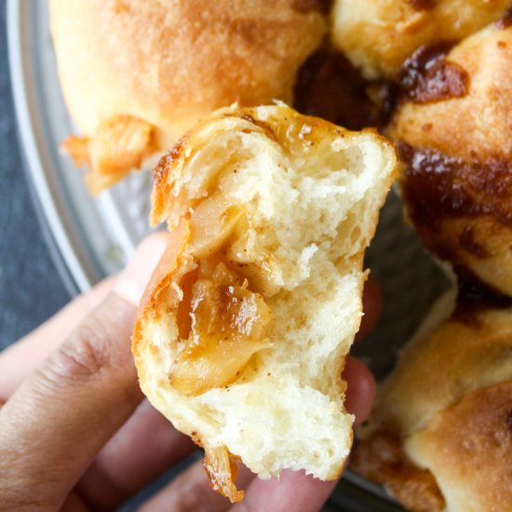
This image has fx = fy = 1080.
Measured in 3D, the distance from the pull apart bread at pixel (262, 289) to the apple filling at pixel (217, 327) is 13 mm.
Measured in 3D, the distance from pixel (268, 85) to pixel (181, 357) is 70 mm.
Measured in 3D, the distance from pixel (473, 207) to pixel (201, 60) is 70 mm.
